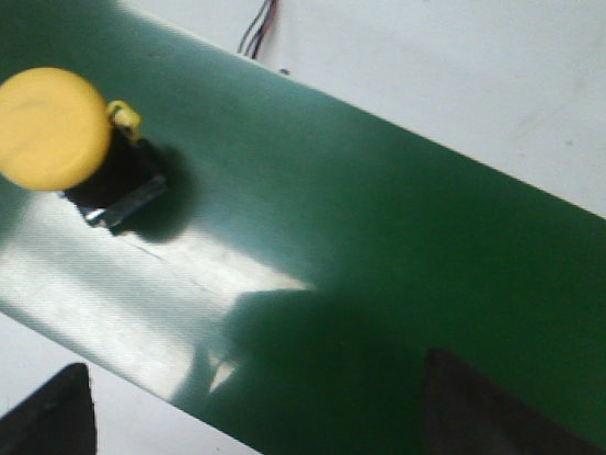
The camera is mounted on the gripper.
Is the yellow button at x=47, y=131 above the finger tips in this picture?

Yes.

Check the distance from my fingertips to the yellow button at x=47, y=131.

99 mm.

